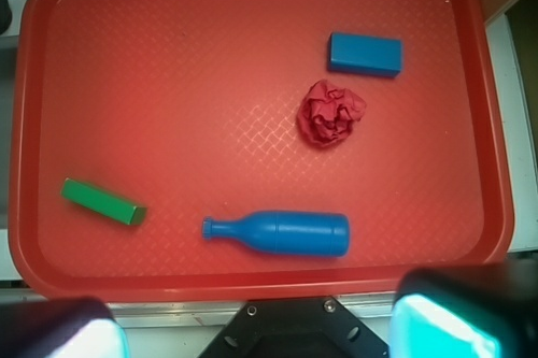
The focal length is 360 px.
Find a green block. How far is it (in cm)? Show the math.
Pixel: (102, 201)
Edge pixels: (64, 185), (142, 219)
Size in the image = sqrt((142 - 64)**2 + (219 - 185)**2) = 85 px
Actual size ~ 6.8 cm
Distance = focal length * actual size / size in the image = 360 * 6.8 / 85 = 28.8 cm
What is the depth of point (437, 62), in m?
0.316
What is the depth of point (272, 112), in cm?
30.8
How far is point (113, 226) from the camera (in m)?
0.294
